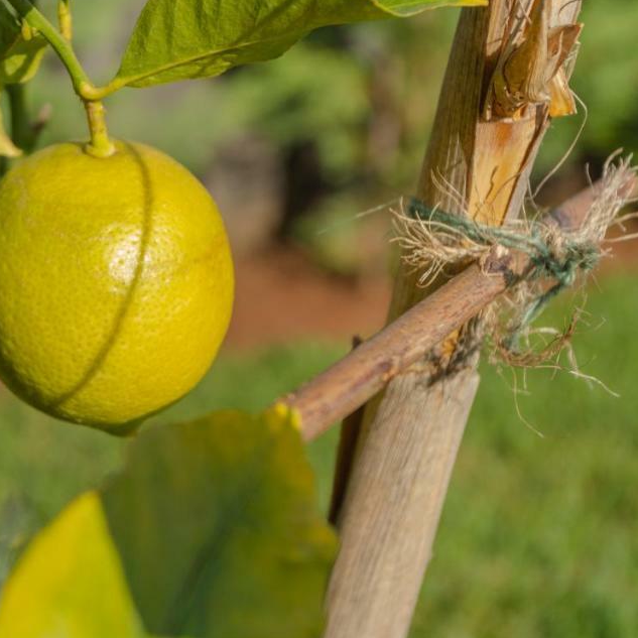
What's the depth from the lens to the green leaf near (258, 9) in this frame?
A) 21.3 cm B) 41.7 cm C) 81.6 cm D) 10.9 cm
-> B
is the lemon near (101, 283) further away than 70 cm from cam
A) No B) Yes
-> A
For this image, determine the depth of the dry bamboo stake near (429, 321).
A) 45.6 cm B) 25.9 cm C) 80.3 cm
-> A
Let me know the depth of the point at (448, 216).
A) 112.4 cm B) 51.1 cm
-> B
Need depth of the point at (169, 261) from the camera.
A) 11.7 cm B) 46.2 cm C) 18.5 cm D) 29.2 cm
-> B
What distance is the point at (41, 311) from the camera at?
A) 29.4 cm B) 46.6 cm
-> B
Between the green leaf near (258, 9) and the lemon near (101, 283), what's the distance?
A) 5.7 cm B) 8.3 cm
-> B
